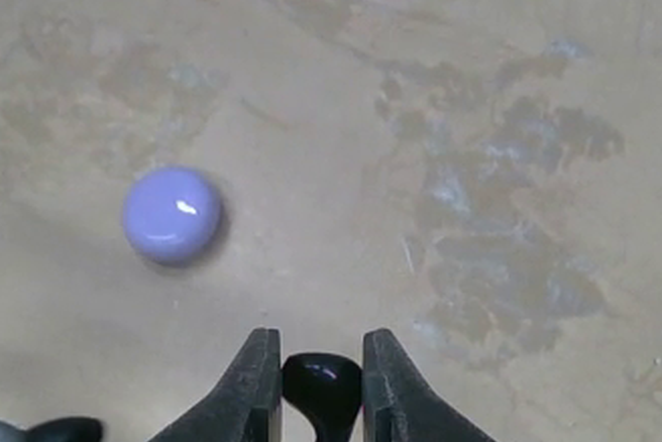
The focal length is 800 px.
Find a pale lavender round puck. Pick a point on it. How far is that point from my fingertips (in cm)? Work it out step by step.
Where the fingertips would meet: pixel (324, 347), depth ≈ 15.0 cm
Pale lavender round puck: pixel (170, 206), depth ≈ 39.3 cm
Ahead = object depth - fingertip depth = 39.3 - 15.0 = 24.3 cm
Right of the fingertips ≈ -7.8 cm
Down from the fingertips ≈ -4.3 cm
Distance = √(ahead² + right² + down²) = √(24.3² + (-7.8)² + (-4.3)²) = 25.9 cm
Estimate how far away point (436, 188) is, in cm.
39.8
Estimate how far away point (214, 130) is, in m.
0.429
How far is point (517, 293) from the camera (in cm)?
37.4
